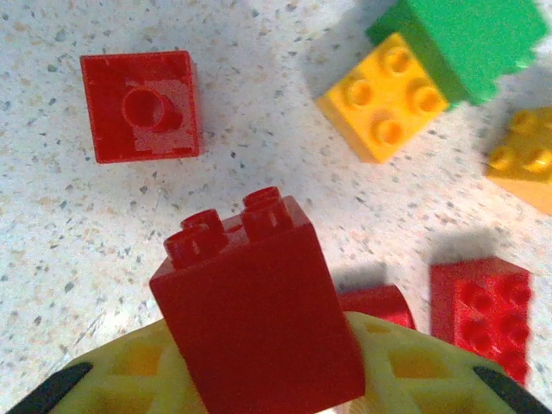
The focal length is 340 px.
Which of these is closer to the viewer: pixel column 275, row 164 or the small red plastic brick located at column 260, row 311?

The small red plastic brick located at column 260, row 311.

